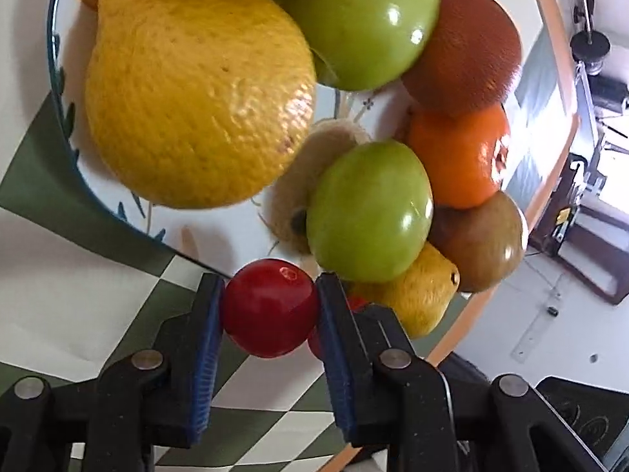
Input: Width across the small red tomato seen at (268, 305), please.
Output: 2.8 cm.
Input: Of the two, the yellow fruit seen at (200, 72) and the small red tomato seen at (268, 305), which is closest to the camera?
Output: The yellow fruit.
